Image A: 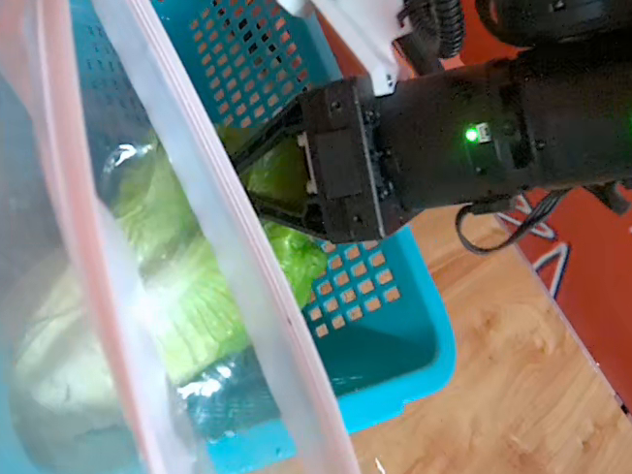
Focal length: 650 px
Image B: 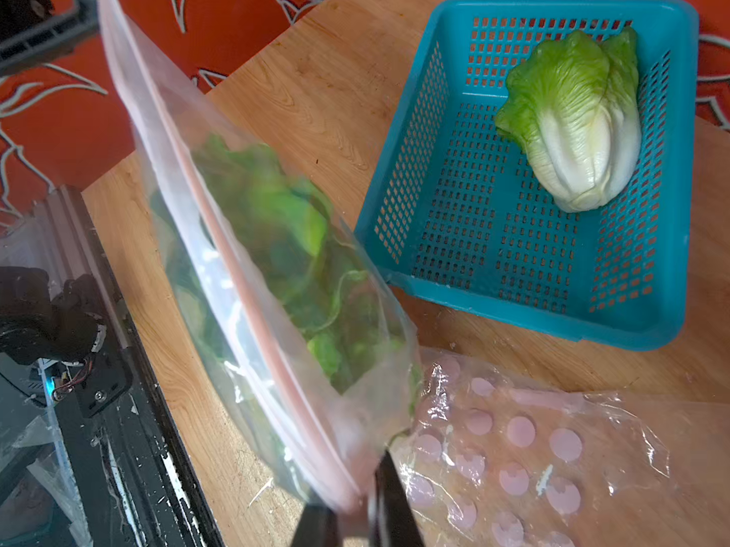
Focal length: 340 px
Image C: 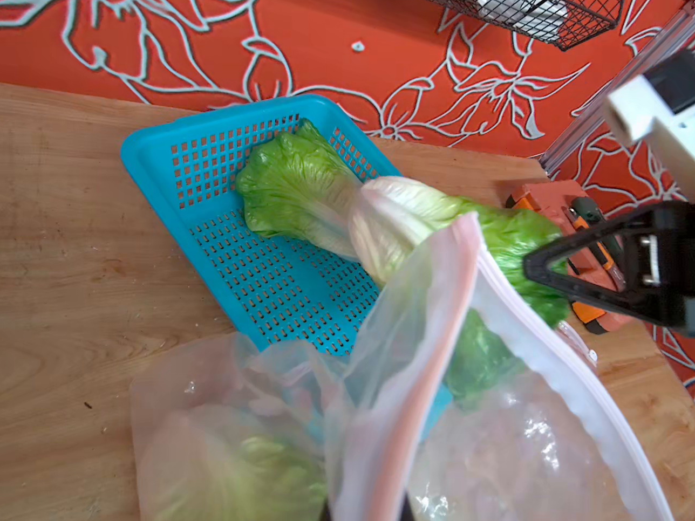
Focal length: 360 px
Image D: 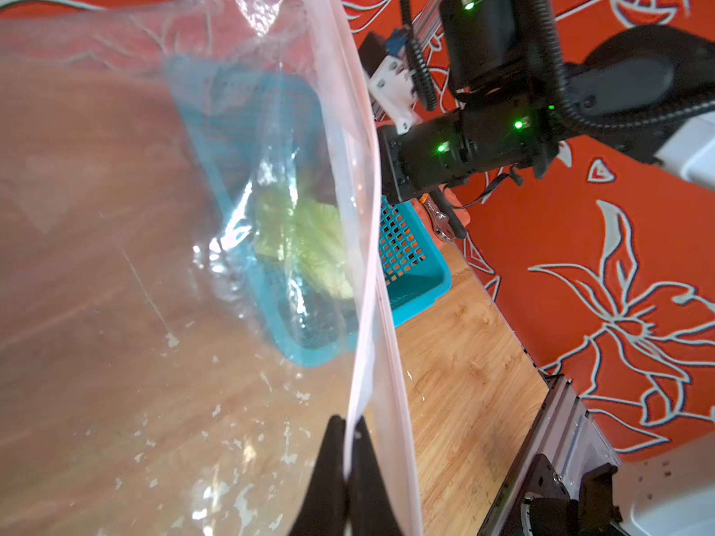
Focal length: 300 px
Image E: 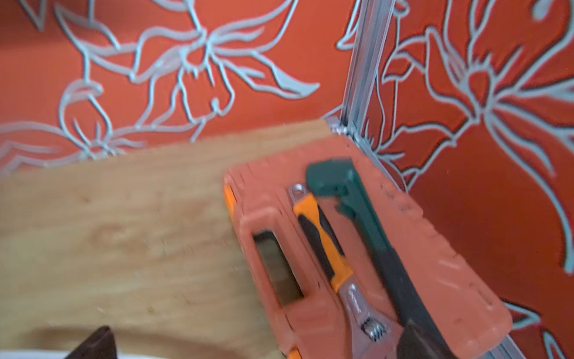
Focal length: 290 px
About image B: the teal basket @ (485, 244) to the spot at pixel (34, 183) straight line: 0.740 m
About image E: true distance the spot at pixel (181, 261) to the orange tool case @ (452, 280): 0.285 m
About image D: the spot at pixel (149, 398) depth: 0.261 m
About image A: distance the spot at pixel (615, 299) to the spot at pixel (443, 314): 0.371 m
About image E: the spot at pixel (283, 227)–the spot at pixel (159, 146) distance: 0.287 m
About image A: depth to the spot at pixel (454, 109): 0.289 m
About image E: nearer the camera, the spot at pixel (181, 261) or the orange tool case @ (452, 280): the orange tool case @ (452, 280)
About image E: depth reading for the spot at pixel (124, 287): 0.319 m
